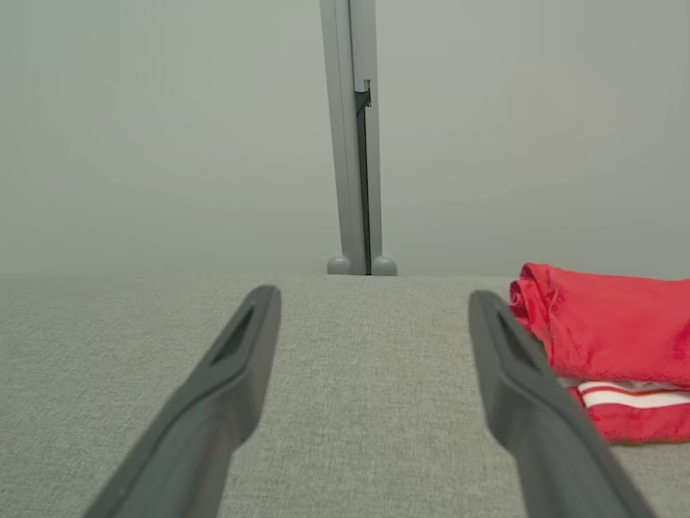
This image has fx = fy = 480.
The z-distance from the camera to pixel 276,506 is 22.5 centimetres.
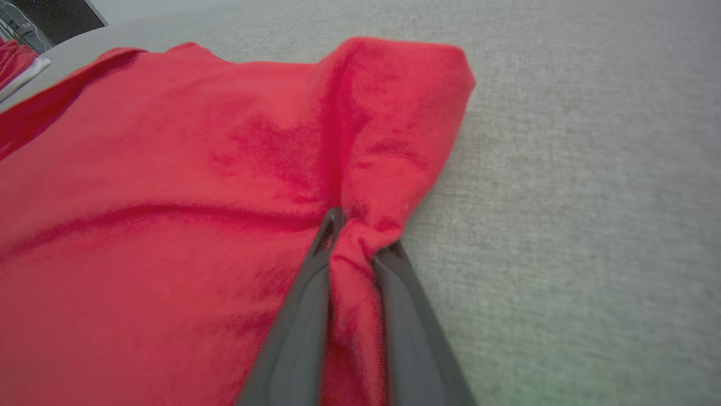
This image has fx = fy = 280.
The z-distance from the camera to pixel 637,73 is 11.7 centimetres.
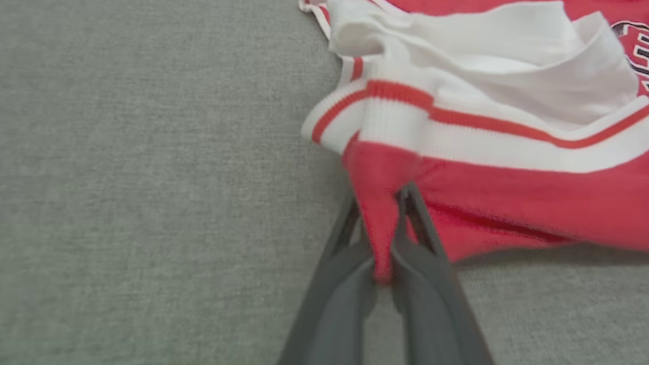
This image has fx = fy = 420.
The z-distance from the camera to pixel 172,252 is 13.2 centimetres.
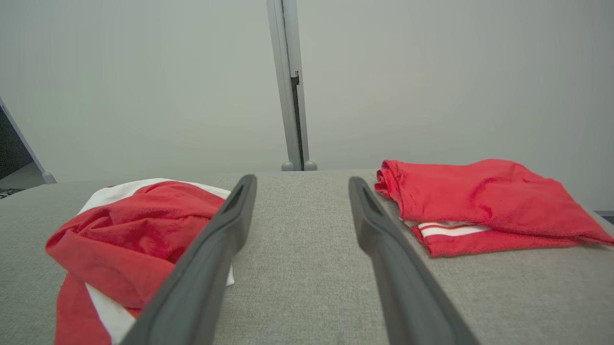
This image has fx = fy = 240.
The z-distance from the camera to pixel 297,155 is 71.0 centimetres.
